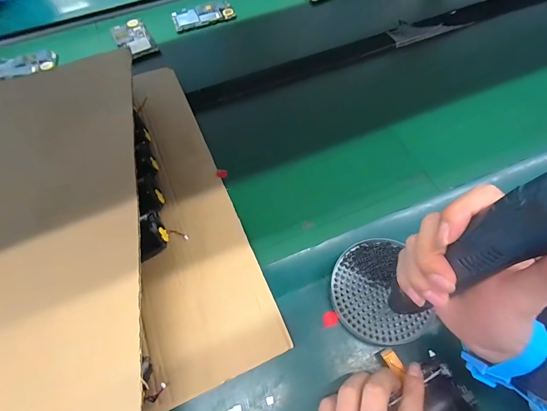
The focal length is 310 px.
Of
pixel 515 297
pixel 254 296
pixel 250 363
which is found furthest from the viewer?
pixel 254 296

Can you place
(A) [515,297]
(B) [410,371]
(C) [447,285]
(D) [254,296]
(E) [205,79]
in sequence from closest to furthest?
(A) [515,297] → (C) [447,285] → (B) [410,371] → (D) [254,296] → (E) [205,79]

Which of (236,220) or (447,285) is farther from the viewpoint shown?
(236,220)

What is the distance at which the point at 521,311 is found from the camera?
179 millimetres

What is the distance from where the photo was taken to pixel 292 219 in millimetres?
424

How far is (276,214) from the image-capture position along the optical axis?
0.43 metres

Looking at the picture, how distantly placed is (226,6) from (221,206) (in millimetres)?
482

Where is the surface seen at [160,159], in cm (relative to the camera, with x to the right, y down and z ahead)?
(-16.6, -6.5, 47.0)

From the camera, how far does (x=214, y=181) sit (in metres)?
0.45

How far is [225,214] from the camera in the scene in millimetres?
424

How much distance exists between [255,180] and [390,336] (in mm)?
268

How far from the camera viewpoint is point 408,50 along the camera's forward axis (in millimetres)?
595

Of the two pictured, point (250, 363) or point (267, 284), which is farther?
point (267, 284)

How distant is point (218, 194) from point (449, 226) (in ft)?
1.02

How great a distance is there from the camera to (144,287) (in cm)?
36.8

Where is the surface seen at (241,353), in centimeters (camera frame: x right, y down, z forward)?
(-3.3, 15.6, 32.3)

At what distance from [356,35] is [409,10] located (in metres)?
0.28

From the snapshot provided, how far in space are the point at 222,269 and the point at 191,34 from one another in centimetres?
49.7

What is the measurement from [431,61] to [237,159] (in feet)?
1.36

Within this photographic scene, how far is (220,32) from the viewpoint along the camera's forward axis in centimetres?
64.8

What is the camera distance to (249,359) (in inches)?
12.55

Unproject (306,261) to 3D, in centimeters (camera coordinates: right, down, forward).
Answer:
(3.9, 6.9, 37.6)

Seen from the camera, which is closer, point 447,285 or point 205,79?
point 447,285
